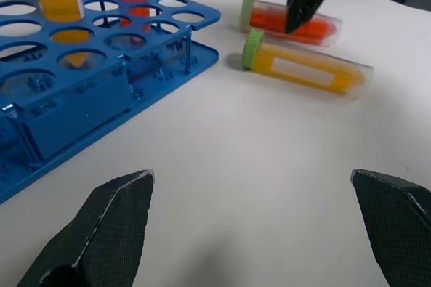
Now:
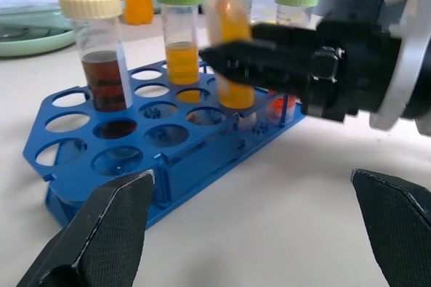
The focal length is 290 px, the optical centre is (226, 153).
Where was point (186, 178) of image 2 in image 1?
[62, 133]
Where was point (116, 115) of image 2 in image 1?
out of view
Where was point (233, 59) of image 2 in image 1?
moved
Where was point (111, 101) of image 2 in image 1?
out of view
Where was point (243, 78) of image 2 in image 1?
moved
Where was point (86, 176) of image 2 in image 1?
out of view
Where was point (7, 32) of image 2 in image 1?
out of view
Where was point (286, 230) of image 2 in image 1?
[178, 182]
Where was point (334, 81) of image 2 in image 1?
moved
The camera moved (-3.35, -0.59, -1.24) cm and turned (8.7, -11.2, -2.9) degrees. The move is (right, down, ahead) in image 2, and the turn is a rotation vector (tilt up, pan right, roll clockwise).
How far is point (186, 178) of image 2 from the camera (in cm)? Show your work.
Same point in image 1: (62, 133)
Lens distortion: small
With the camera's turn undone = (62, 133) rotated by (-8.7, 11.2, 2.9) degrees = (130, 171)
Shift in x = 130 − 186 = -56 px
Pixels from centre = 130 − 226 = -96 px
Depth = (focal length × move right − pixels from centre × move ahead) ÷ shift = (290 × (-3.35) − (-96) × (-1.24)) ÷ (-56) = (-971.5 − 119.04) ÷ (-56) = -1090.54 ÷ (-56) = 19.5 cm
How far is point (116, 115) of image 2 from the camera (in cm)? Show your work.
Same point in image 1: out of view, so can't triangulate
Estimated depth ≈ 20.7 cm
